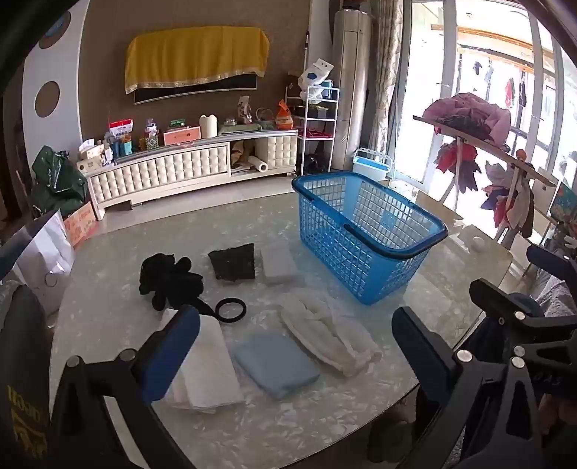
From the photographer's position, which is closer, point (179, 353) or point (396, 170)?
point (179, 353)

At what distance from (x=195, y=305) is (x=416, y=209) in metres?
0.38

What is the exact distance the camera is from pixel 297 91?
1601 mm

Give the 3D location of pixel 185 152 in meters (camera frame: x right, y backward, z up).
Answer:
(-0.694, -1.354, 0.552)

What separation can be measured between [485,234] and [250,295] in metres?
0.73

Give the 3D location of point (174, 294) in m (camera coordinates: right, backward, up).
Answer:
(-0.165, -0.293, -0.085)

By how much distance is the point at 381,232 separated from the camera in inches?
16.28

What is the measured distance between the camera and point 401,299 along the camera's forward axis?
341mm

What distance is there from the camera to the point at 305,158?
1904 mm

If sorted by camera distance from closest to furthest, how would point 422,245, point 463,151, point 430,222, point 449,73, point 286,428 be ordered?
point 286,428
point 422,245
point 430,222
point 463,151
point 449,73

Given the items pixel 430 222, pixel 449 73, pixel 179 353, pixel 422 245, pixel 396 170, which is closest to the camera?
pixel 179 353

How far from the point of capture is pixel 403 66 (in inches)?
58.98

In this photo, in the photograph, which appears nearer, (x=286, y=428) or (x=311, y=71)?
(x=286, y=428)

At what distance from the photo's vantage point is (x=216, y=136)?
1412 millimetres

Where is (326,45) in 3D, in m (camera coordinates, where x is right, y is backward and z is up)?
(0.332, -1.559, 1.751)

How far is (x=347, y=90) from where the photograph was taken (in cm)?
162.3

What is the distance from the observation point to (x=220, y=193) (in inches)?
61.64

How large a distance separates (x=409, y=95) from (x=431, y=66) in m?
0.40

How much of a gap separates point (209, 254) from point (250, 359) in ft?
0.72

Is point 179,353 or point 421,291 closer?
point 179,353

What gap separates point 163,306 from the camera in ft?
0.96

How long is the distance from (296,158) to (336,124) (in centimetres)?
47.9

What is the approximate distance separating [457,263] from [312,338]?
395 mm
